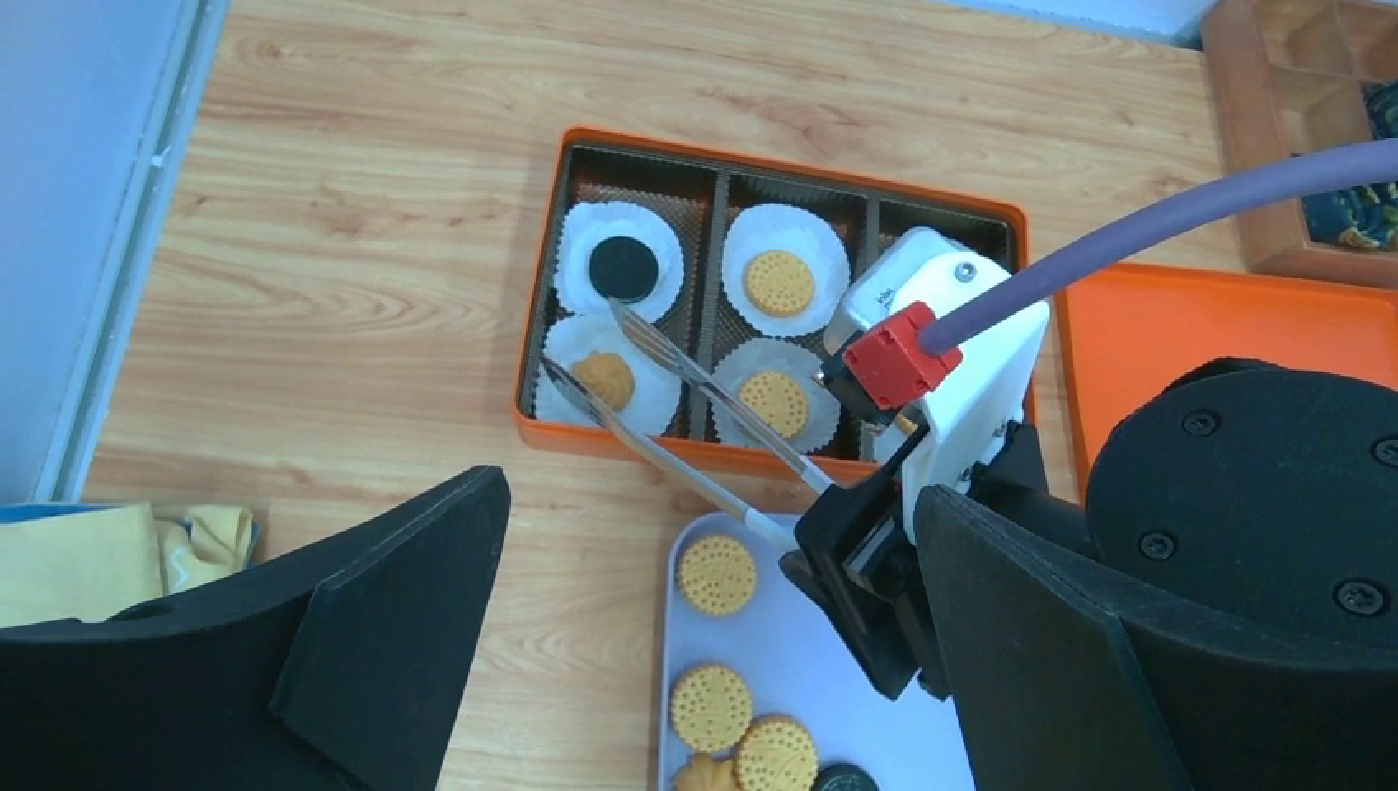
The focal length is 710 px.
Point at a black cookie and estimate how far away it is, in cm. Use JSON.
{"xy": [623, 267], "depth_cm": 47.2}
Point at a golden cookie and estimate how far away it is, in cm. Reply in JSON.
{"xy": [711, 699], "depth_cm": 40.7}
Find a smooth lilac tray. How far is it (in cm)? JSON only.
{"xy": [774, 641], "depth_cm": 43.2}
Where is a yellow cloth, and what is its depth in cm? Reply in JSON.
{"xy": [94, 561], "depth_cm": 34.8}
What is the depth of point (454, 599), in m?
0.12
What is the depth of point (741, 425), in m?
0.44
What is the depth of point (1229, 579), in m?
0.12
